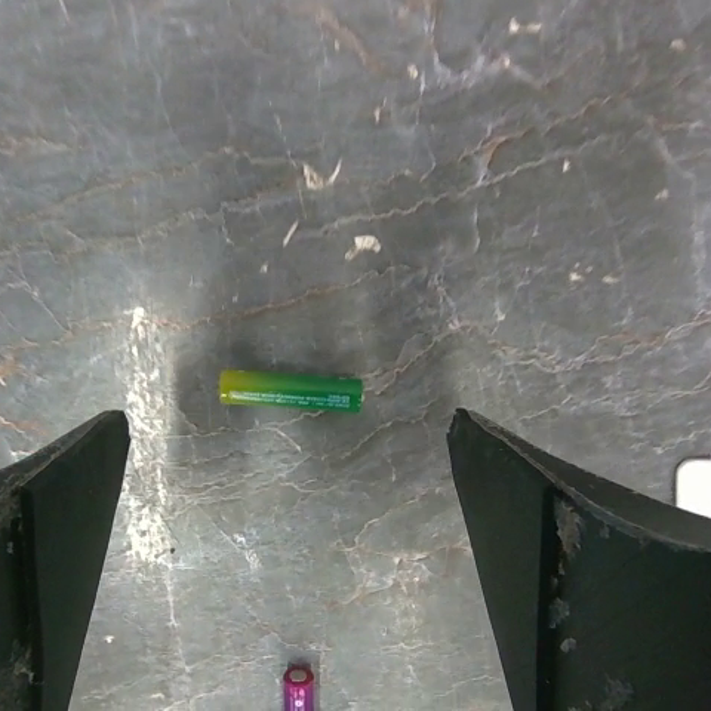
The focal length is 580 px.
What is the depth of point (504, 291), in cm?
17.6
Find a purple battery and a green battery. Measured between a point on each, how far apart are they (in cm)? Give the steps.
Purple battery: at (299, 680), depth ≈ 18.7 cm
Green battery: at (240, 385), depth ≈ 17.5 cm
Gap across the image ≈ 9.8 cm
Depth gap = 18.7 − 17.5 = 1.2 cm
Total distance = √(gap across the image² + depth gap²) = √(9.8² + 1.2²) = 9.9 cm
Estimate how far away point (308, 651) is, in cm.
19.3
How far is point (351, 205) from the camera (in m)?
0.17
